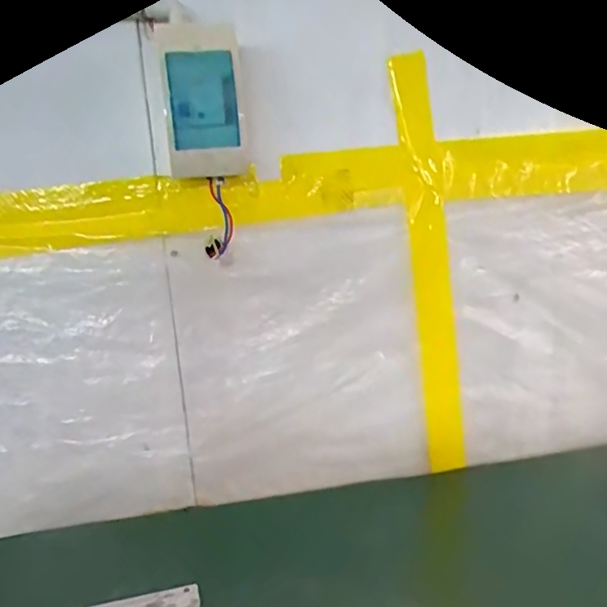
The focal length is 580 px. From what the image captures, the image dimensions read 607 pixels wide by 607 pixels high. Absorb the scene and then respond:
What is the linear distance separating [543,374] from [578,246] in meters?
0.16

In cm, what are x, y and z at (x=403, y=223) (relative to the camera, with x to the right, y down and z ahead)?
(11.2, -8.9, 65.4)

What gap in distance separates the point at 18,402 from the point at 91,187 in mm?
274

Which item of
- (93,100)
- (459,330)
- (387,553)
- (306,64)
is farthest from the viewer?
(459,330)

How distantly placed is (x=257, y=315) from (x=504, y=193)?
31.6cm

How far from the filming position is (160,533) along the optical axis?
2.089 feet

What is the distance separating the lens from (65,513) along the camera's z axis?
0.64m

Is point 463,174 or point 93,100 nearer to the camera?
point 93,100

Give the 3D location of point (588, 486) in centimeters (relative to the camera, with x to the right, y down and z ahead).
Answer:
(34.5, 22.2, 70.6)

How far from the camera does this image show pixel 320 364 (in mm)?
645

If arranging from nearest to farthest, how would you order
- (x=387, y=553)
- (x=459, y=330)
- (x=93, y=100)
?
(x=93, y=100)
(x=387, y=553)
(x=459, y=330)

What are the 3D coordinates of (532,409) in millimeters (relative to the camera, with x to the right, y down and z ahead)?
(288, 133, 732)

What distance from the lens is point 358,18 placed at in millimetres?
569

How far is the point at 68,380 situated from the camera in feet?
1.98

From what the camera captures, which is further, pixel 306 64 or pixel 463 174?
pixel 463 174

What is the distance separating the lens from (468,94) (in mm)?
638

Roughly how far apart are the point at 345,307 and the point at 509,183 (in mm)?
238

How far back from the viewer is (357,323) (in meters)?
0.66

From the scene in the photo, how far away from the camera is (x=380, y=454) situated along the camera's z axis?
68.8 centimetres

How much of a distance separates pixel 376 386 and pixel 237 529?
21.8 centimetres

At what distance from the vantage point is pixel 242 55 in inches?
20.45

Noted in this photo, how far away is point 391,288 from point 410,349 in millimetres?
80

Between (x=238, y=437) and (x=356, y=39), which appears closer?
(x=356, y=39)
